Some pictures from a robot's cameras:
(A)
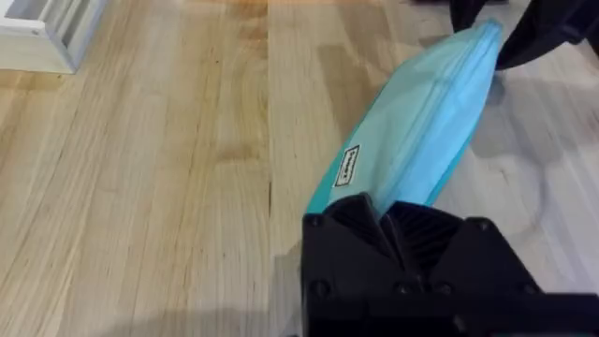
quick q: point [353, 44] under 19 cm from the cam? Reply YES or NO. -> NO
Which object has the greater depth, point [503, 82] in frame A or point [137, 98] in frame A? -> Point [503, 82] in frame A
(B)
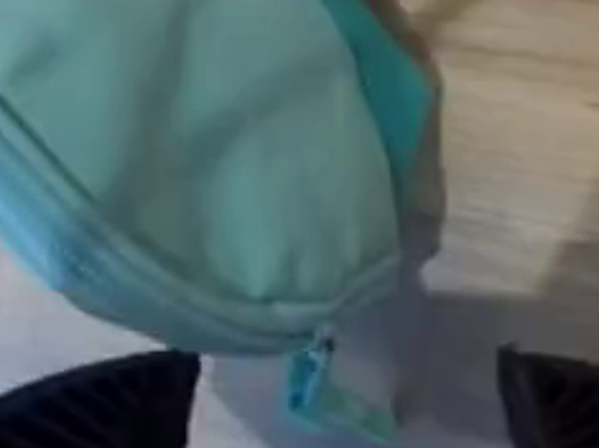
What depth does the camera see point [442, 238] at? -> 22.7 cm
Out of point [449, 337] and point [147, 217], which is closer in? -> Point [147, 217]
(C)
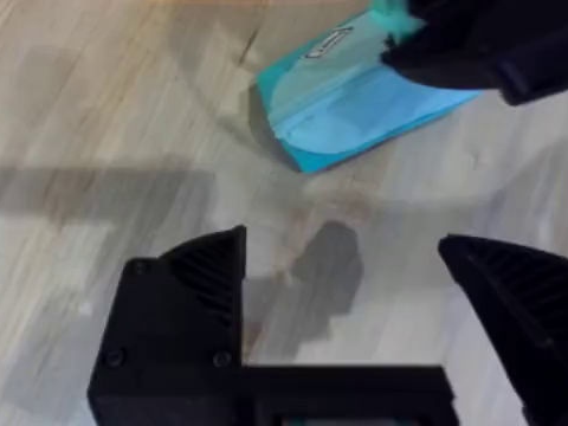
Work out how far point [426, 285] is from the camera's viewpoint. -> 35.3 cm
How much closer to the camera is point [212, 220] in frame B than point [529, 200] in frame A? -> 13.4 cm
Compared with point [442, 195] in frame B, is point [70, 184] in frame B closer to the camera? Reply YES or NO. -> YES
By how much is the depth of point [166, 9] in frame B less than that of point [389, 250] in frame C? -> 17.6 cm
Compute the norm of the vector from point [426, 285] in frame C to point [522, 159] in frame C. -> 15.4 cm
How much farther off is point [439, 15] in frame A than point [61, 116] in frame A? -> 10.7 cm
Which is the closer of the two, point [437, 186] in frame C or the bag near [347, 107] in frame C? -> The bag near [347, 107] in frame C
